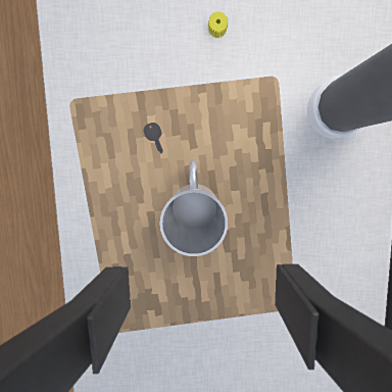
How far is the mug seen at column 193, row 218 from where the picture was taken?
35.8 centimeters

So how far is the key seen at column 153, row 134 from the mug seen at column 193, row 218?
14.7 centimeters

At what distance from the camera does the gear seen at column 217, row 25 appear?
31.4 centimeters

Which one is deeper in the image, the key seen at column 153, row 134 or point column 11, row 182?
point column 11, row 182

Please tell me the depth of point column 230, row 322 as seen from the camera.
38.5 centimeters

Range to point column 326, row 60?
33.4 centimeters

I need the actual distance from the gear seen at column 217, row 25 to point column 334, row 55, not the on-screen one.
18.5 centimeters

